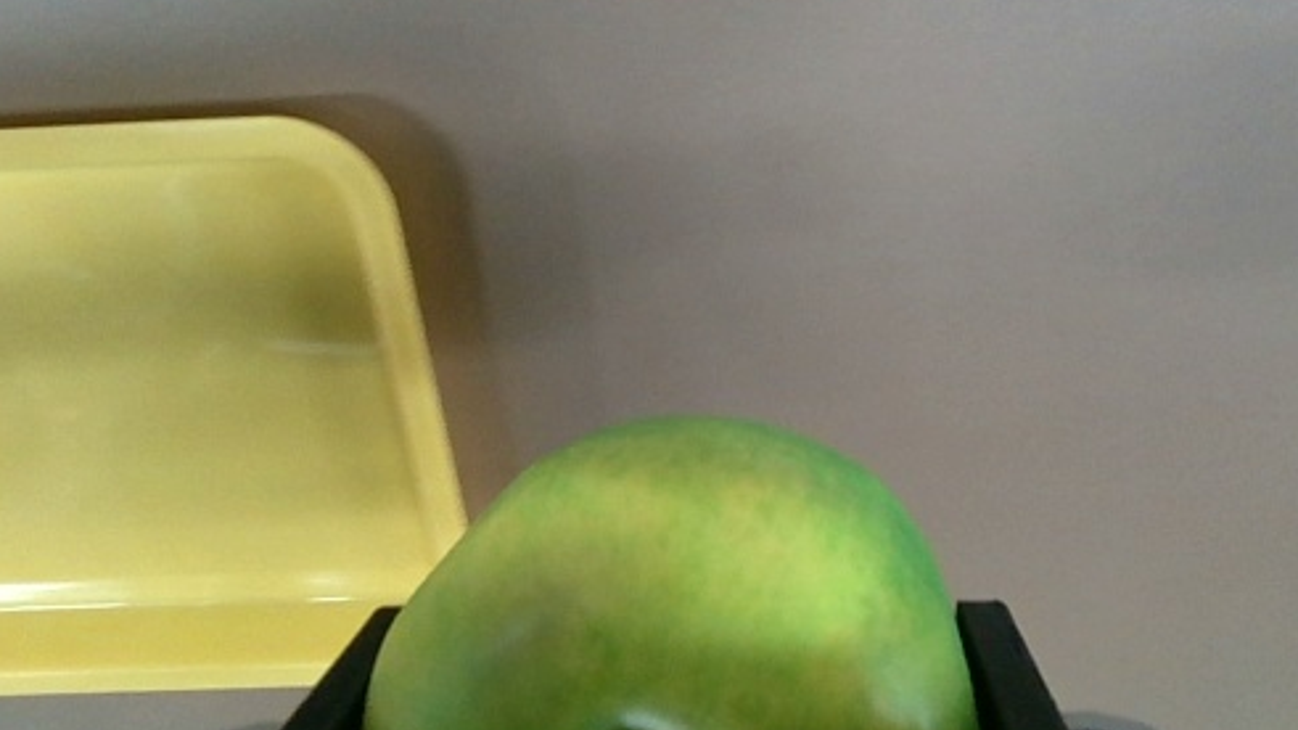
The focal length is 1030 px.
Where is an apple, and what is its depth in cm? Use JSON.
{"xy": [680, 673], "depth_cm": 11.4}
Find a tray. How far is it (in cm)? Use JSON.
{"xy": [181, 466], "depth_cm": 43.2}
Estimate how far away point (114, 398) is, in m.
0.42
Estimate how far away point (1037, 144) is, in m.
0.37
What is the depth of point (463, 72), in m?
0.36
